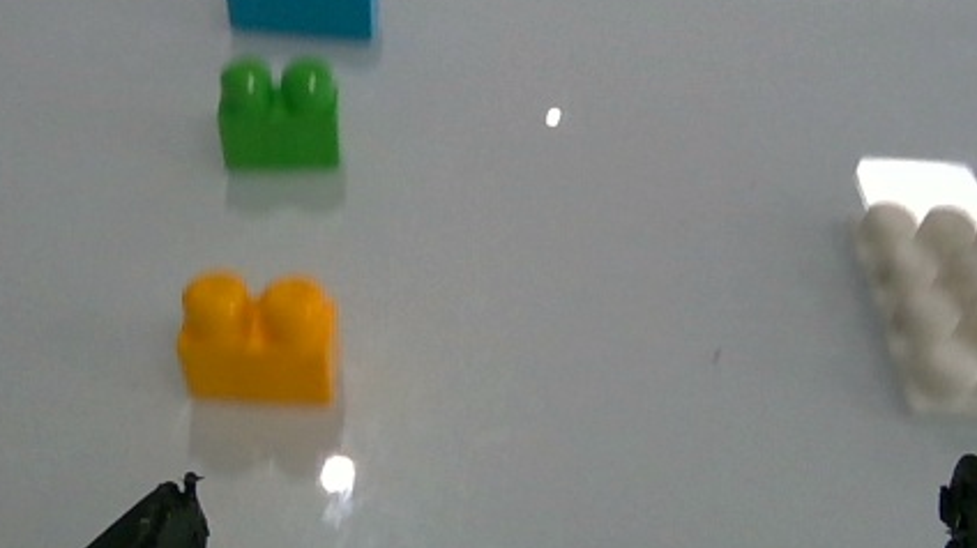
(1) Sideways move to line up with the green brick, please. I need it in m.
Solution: Left 0.108 m.
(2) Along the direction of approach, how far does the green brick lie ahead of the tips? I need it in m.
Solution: 0.386 m.
